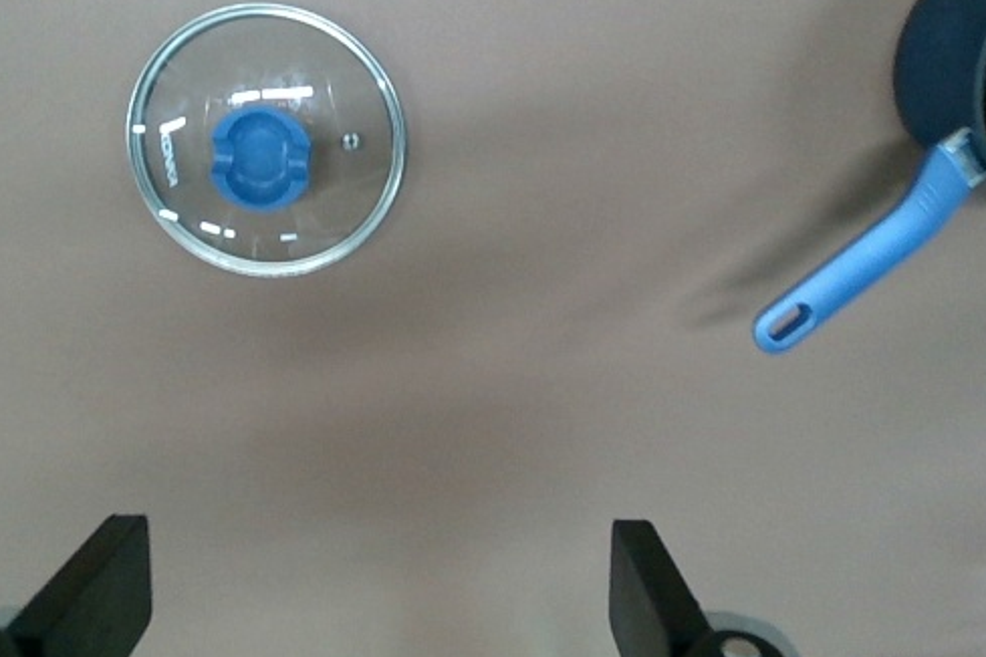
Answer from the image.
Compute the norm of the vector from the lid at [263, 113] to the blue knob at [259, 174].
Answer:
About 35 mm, straight-line.
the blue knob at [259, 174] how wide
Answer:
I'd estimate 54 mm.
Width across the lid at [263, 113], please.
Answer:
I'd say 171 mm.
